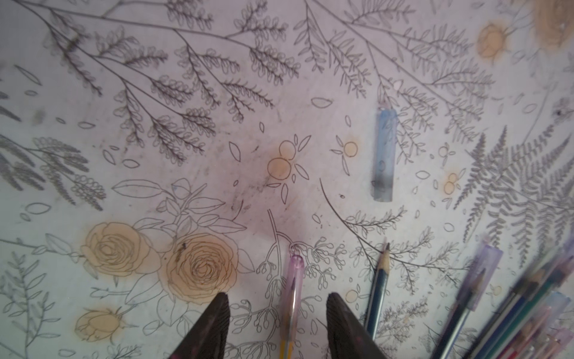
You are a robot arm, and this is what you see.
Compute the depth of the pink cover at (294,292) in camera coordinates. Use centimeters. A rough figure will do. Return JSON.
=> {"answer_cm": 12}
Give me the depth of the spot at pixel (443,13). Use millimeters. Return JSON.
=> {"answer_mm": 107}
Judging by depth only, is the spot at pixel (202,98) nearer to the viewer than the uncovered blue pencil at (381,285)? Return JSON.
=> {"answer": true}
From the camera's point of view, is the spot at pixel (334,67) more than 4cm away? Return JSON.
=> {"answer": true}
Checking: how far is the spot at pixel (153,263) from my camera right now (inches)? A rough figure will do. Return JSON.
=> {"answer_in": 4}
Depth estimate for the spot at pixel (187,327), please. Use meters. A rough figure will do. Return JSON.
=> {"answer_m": 0.11}
